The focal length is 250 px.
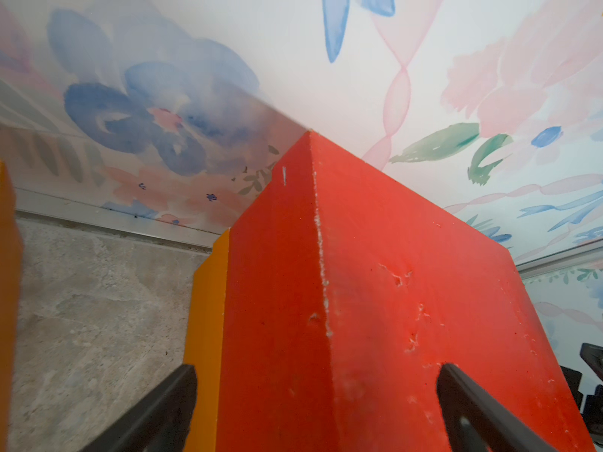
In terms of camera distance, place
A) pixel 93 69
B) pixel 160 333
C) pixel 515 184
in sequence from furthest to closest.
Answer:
pixel 515 184 → pixel 160 333 → pixel 93 69

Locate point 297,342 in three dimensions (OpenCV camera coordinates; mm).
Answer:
(-1, 47, 109)

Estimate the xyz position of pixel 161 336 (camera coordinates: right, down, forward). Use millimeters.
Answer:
(-140, 105, 265)

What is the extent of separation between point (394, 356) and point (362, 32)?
184 millimetres

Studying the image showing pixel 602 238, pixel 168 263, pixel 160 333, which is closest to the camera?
pixel 160 333

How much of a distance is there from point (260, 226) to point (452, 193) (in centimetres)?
28.1

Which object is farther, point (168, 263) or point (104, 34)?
point (168, 263)

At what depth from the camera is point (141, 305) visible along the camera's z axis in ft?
0.87

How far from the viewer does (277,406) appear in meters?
0.11

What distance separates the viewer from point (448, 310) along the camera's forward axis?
0.505 ft

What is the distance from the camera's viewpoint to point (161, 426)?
0.08 meters

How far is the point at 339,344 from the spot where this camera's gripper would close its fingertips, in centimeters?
1.2

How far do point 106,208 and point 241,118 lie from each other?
19.4cm

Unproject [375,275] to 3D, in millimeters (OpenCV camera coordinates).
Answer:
(38, 23, 124)

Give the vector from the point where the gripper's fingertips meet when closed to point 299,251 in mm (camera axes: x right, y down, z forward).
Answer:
(-7, -40, 28)

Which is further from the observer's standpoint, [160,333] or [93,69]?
[160,333]

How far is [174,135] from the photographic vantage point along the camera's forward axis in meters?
0.23

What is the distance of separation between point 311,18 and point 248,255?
14.7cm

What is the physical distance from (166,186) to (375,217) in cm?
22.9

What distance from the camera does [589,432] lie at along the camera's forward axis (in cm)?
25.5

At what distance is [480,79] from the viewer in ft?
0.65

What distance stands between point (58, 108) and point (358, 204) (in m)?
0.23

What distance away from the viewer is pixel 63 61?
17.4cm

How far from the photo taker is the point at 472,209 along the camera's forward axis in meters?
0.36

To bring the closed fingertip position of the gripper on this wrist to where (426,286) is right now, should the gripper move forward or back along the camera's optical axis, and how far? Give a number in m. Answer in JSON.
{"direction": "forward", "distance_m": 0.055}

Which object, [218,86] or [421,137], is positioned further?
[421,137]

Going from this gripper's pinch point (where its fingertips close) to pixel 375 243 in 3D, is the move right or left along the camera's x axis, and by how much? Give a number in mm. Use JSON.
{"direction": "right", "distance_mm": 33}
